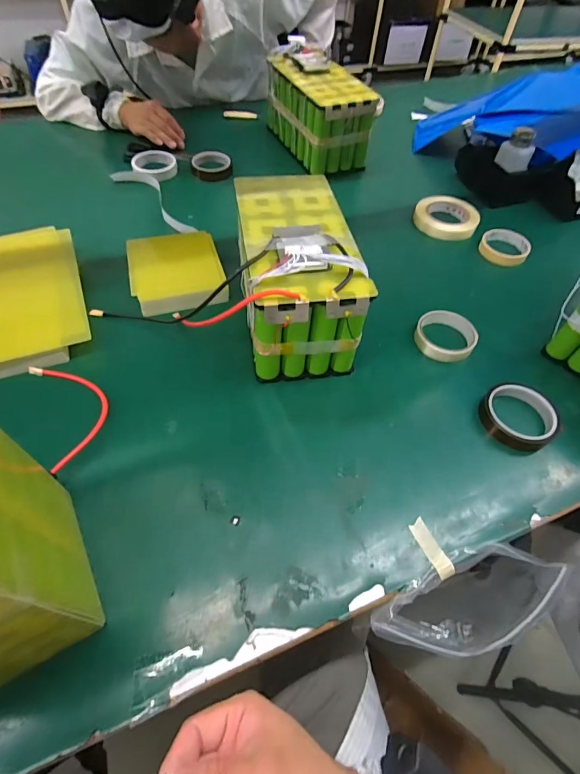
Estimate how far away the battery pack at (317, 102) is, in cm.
87.6
